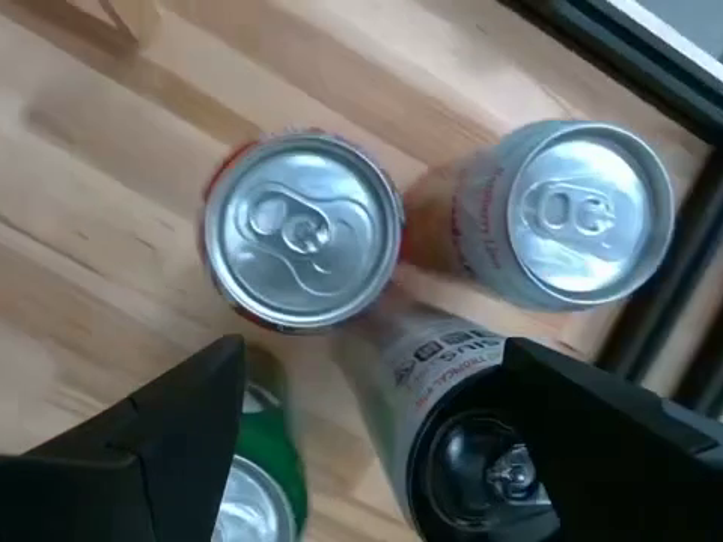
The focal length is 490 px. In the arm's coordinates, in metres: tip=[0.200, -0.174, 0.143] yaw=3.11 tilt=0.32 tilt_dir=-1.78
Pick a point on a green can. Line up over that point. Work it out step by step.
Green can: at (262, 514)
Where the gripper would land: (343, 292)
Error right in the image ≈ -0.032 m
Error up in the image ≈ -0.056 m
Image right, in the arm's axes = (cos(yaw), sin(yaw)) = (cos(3.11), sin(3.11)) = (-1.000, 0.032)
Image up, in the arm's axes = (-sin(yaw), cos(yaw)) = (-0.032, -1.000)
Move = error right × image right + error up × image up = -0.032 × (-1.000, 0.032) + (-0.056) × (-0.032, -1.000) = (0.034, 0.055) m
New position = tip + move = (0.200, -0.174) + (0.034, 0.055) = (0.234, -0.119) m
Distance to move = √(0.034² + 0.055²) = 0.065 m
Lined up to begin with (within 0.02 m)? 0.065 ≥ 0.02, so no
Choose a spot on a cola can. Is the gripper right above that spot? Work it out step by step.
Cola can: at (539, 217)
Where the gripper would land: (343, 292)
Error right in the image ≈ 0.051 m
Error up in the image ≈ 0.033 m
Image right, in the arm's axes = (cos(yaw), sin(yaw)) = (cos(3.11), sin(3.11)) = (-1.000, 0.032)
Image up, in the arm's axes = (-sin(yaw), cos(yaw)) = (-0.032, -1.000)
Move = error right × image right + error up × image up = 0.051 × (-1.000, 0.032) + 0.033 × (-0.032, -1.000) = (-0.052, -0.031) m
New position = tip + move = (0.200, -0.174) + (-0.052, -0.031) = (0.148, -0.205) m
Distance to move = √((-0.052)² + (-0.031)²) = 0.061 m
Lined up (within 0.02 m)? 0.061 ≥ 0.02, so no
